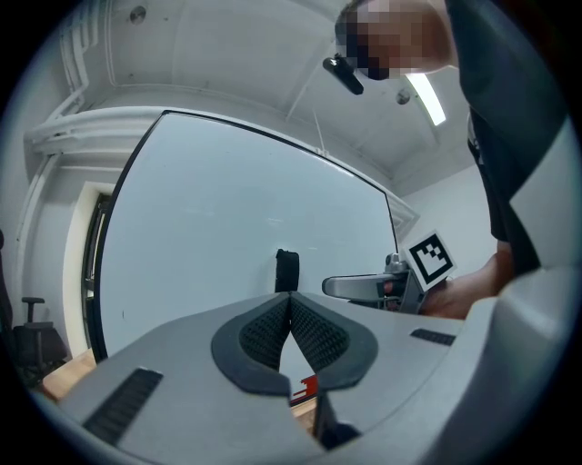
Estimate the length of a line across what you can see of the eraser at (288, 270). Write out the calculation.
Real size ~ 5.6 cm
Edges: (276, 270), (299, 271)
Apparent size = sqrt((299 - 276)**2 + (271 - 270)**2) = 23 px
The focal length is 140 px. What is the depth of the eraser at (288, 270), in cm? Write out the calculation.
Distance from the camera = focal length * real size / apparent size = 140 * 5.6 / 23 = 34.1 cm
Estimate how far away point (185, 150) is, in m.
0.291
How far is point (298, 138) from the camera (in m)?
1.561
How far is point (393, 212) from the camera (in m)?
1.979
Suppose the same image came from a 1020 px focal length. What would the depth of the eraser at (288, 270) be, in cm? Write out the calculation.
Distance from the camera = focal length * real size / apparent size = 1020 * 5.6 / 23 = 248.3 cm
